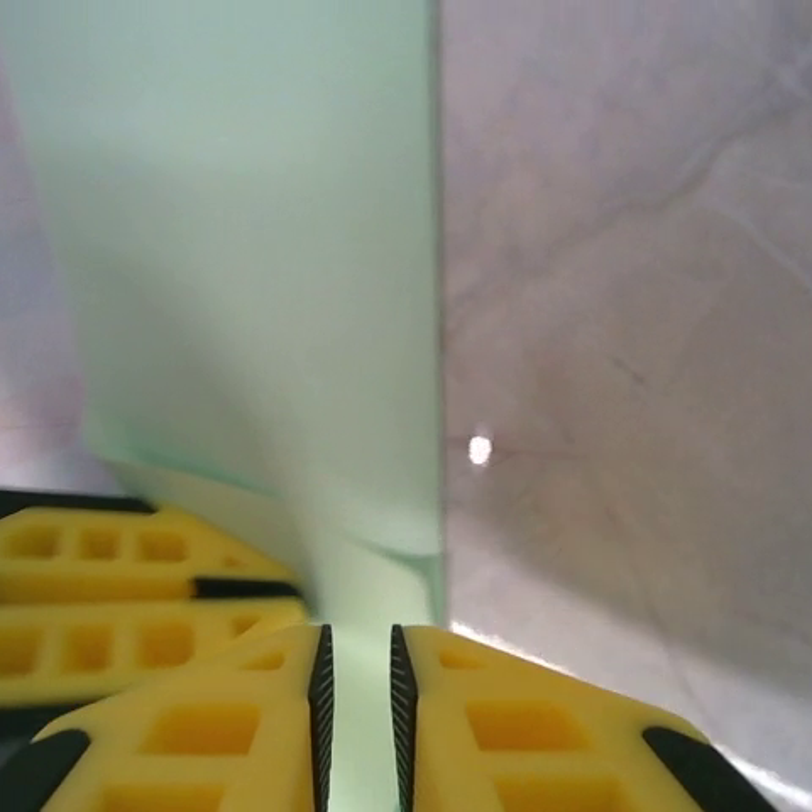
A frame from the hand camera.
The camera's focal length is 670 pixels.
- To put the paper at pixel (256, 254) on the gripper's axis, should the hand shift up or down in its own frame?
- Shift up.
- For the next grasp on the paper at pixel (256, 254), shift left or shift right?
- It's left for the paper at pixel (256, 254).
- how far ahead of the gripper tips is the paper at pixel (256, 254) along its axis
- I'd say 4.0 cm.
